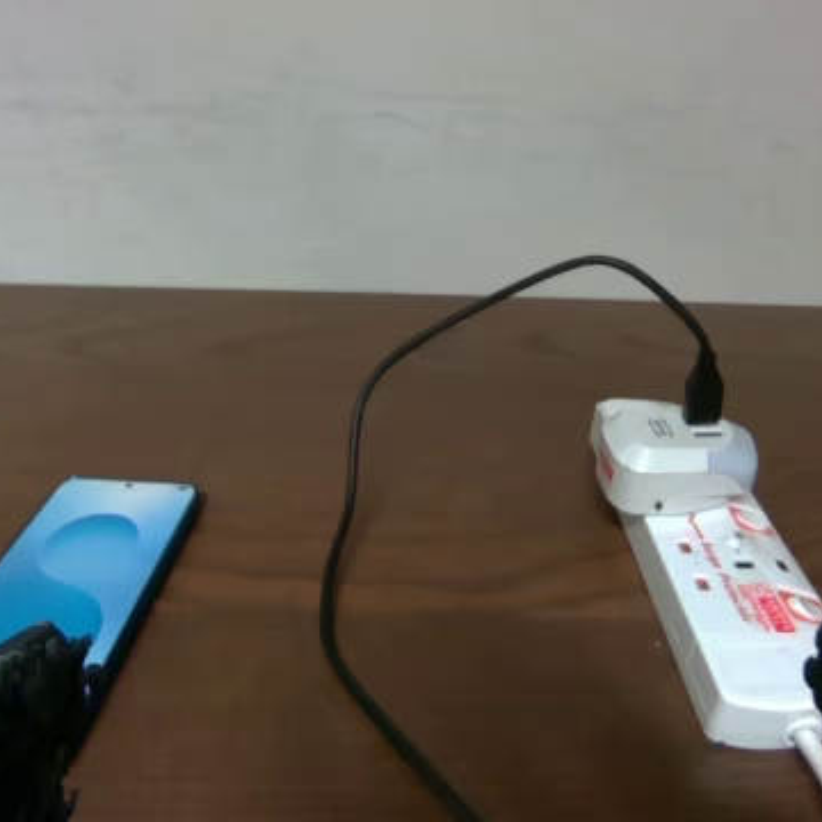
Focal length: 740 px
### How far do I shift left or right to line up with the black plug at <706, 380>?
12.9 centimetres right

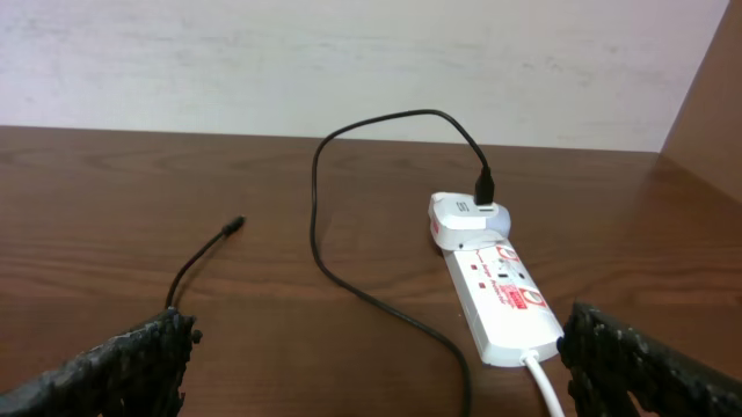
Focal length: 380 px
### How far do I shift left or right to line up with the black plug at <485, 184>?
10.5 centimetres right

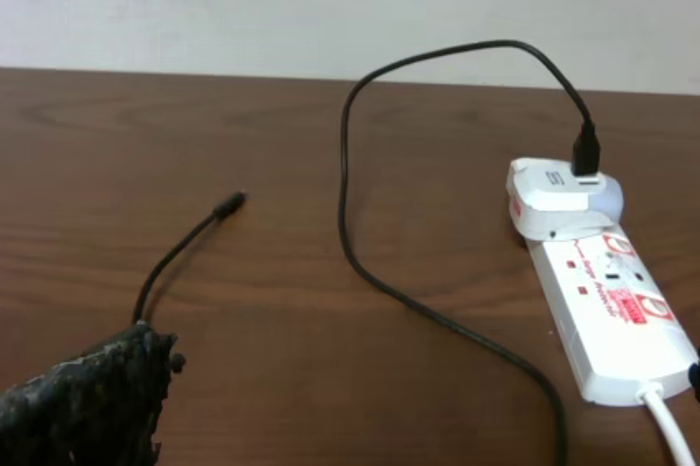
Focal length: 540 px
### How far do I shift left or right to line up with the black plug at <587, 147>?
10.5 centimetres right

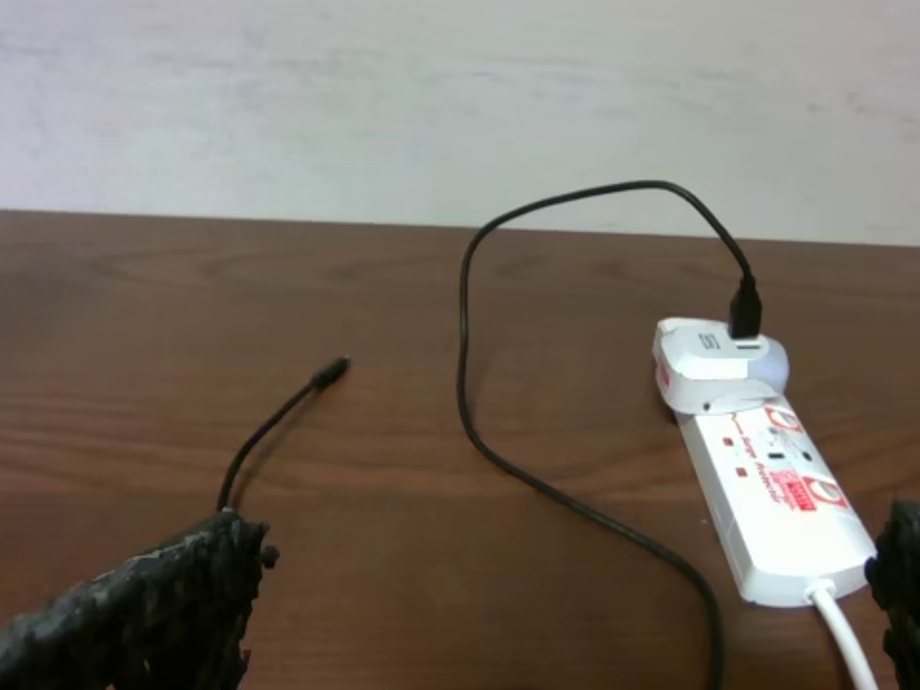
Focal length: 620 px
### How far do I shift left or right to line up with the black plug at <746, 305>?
10.5 centimetres right

